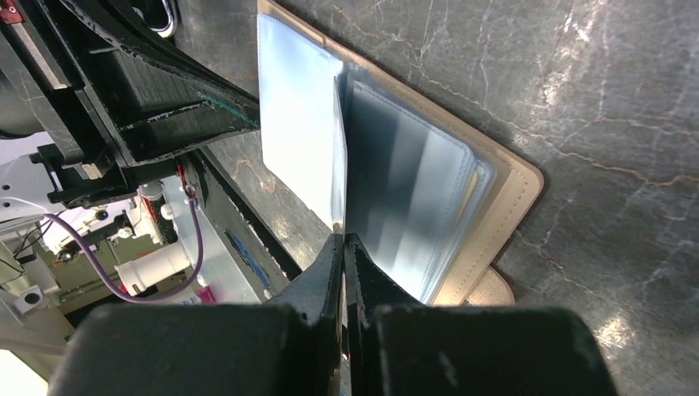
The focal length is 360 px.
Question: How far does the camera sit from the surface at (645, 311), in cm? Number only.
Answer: 9.0

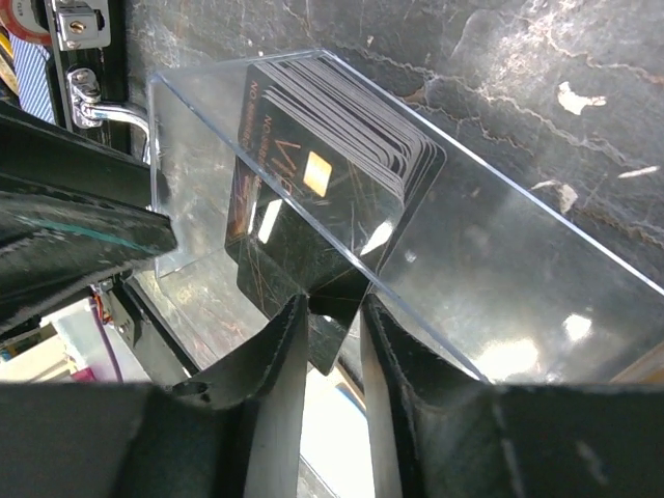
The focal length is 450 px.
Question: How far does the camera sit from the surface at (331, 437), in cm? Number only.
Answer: 26.6

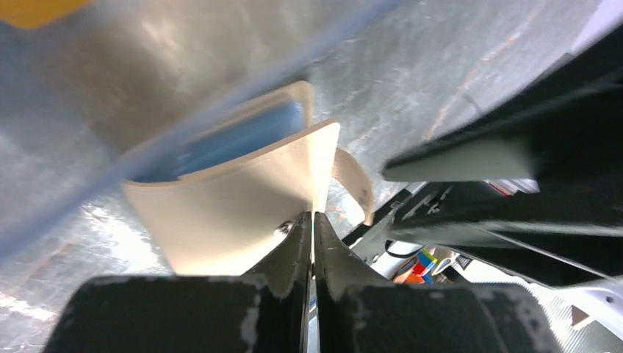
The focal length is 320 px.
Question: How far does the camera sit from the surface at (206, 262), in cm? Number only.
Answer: 13.6

